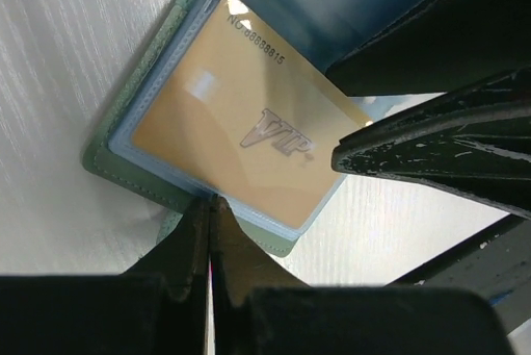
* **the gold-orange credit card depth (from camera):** 13.8cm
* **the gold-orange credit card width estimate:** 5.5cm
